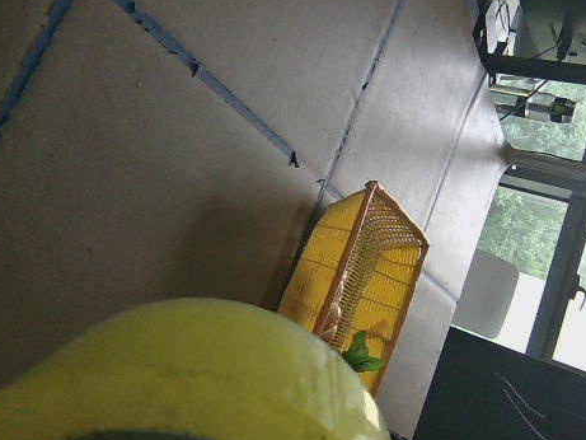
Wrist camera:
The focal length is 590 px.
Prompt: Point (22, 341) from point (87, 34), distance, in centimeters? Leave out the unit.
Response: 21.5

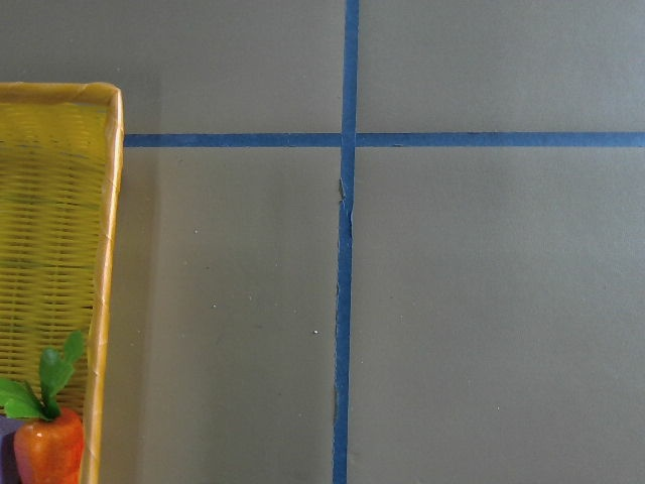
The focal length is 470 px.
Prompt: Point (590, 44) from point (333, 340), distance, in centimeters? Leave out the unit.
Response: 27.9

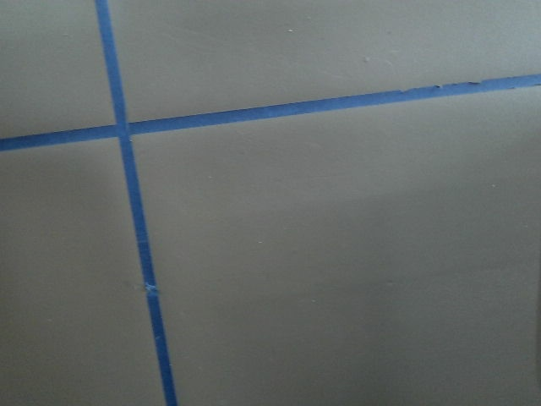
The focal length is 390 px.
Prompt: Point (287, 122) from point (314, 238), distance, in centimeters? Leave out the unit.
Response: 10.1

